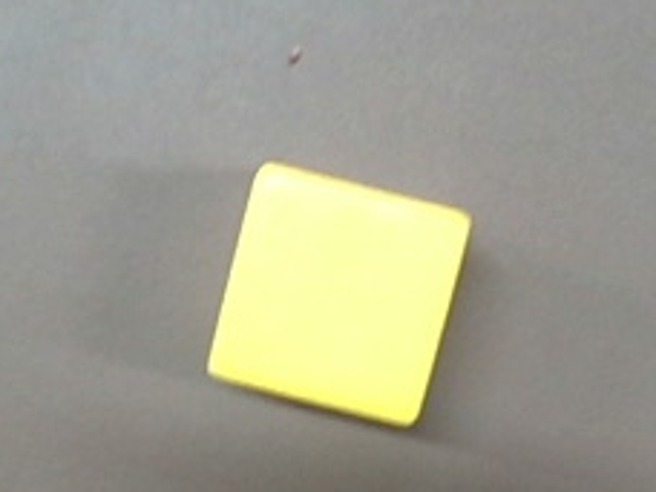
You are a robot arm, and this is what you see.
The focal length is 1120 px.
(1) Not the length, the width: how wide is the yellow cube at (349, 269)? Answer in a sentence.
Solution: The yellow cube at (349, 269) measures 5.0 cm across.
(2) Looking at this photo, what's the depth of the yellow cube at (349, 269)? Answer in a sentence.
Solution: The depth of the yellow cube at (349, 269) is 25.4 cm.
